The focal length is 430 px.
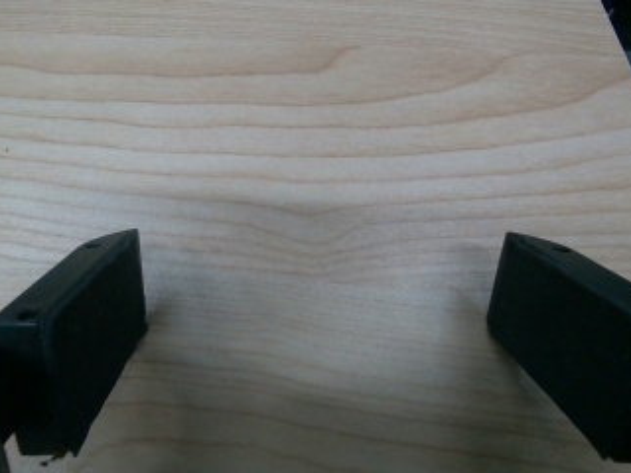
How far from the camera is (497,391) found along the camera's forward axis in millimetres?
98

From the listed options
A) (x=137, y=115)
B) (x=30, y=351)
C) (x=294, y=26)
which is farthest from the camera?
(x=294, y=26)

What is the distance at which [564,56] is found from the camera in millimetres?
151

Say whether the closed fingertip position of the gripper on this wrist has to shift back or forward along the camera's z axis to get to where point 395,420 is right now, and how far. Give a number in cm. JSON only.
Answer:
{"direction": "back", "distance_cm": 2.0}

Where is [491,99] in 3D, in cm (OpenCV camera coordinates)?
(5.5, -4.3, 13.9)

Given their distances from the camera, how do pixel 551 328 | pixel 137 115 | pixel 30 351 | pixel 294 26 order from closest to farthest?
pixel 30 351 < pixel 551 328 < pixel 137 115 < pixel 294 26

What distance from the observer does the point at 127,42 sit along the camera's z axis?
14.1cm

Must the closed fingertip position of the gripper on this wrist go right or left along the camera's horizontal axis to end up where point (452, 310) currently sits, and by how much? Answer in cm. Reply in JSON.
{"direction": "right", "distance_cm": 3.5}

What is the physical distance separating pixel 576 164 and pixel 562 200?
14mm

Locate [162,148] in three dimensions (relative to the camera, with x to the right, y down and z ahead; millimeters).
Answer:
(-45, -26, 121)

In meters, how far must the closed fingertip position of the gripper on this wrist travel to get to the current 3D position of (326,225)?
0.011

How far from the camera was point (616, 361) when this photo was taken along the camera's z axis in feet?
0.215

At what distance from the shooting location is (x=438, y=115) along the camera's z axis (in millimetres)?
135

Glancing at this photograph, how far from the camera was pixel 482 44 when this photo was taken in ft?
0.496

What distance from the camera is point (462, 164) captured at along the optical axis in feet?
0.414

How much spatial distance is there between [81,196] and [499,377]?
11.4 cm

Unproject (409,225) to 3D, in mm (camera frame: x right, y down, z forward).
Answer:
(24, -3, 115)

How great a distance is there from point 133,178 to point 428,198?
82mm

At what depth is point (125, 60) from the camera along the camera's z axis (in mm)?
137

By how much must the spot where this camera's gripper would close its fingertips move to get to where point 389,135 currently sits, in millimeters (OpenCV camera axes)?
(24, -37, 17)

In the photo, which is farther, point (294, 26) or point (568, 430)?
point (294, 26)

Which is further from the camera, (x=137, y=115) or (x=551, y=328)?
(x=137, y=115)

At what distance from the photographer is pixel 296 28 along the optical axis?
14.9cm

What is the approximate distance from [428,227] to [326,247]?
0.028m

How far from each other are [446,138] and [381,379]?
7.3 centimetres

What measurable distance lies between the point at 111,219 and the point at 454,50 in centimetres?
12.3

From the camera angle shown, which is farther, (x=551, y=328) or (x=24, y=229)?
(x=24, y=229)
